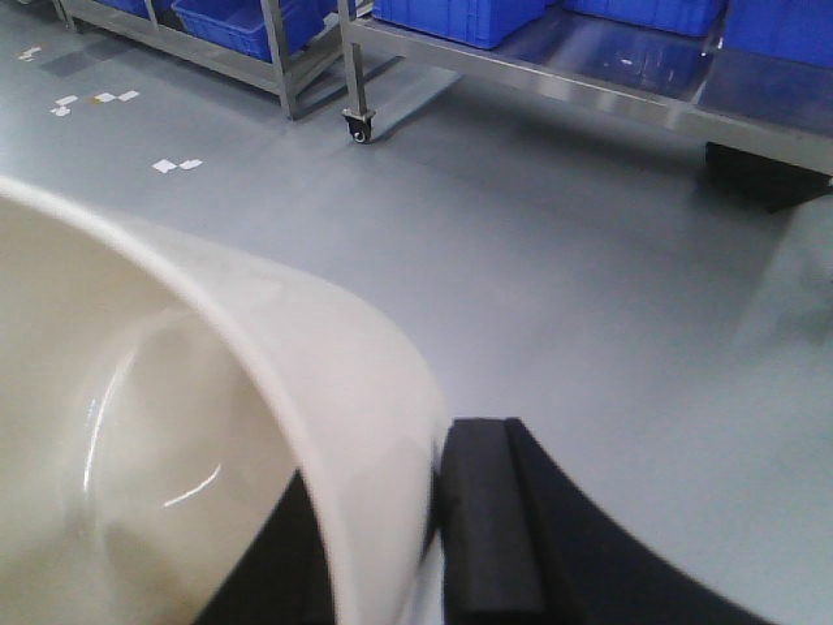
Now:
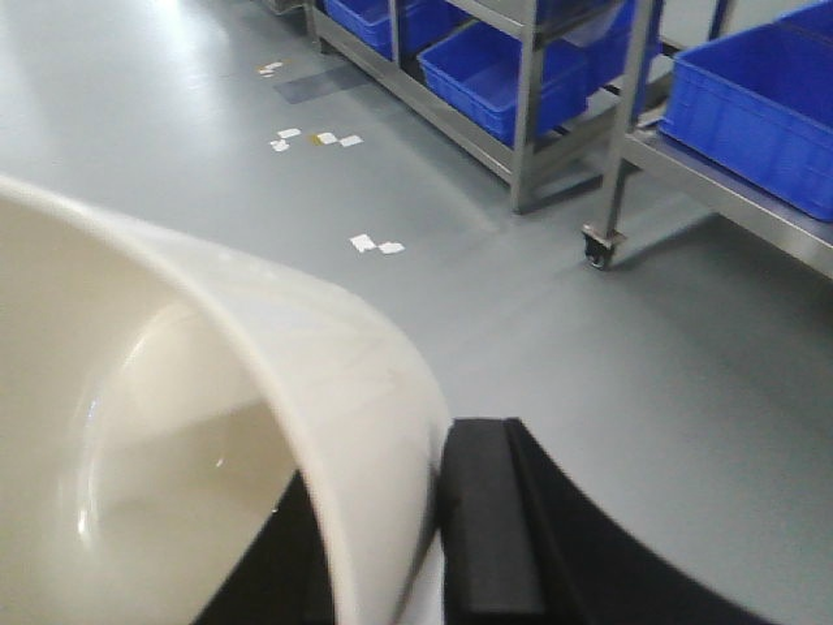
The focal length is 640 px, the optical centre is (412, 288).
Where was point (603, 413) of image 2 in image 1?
[608, 412]
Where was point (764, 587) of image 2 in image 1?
[775, 591]
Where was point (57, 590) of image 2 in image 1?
out of view
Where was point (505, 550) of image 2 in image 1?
on the gripper
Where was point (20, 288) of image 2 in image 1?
out of view
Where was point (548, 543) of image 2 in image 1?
on the gripper
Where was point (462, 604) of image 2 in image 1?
on the gripper
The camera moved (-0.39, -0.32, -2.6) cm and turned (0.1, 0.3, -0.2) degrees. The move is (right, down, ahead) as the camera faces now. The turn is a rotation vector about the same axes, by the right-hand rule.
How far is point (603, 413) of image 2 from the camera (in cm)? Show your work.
Same point in image 1: (608, 412)
Lens distortion: small
Corrected for the turn = (608, 412) rotated by (-0.1, -0.3, 0.2) degrees = (604, 414)
Disparity in x = 604 - 603 = 1 px, too small to triangulate
Estimated depth ~ 128.0 cm
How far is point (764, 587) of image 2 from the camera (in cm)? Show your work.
Same point in image 1: (775, 591)
Lens distortion: small
Corrected for the turn = (775, 591) rotated by (-0.1, -0.3, 0.2) degrees = (770, 593)
Disparity in x = 770 - 764 = 6 px, too small to triangulate
Estimated depth ~ 103.3 cm
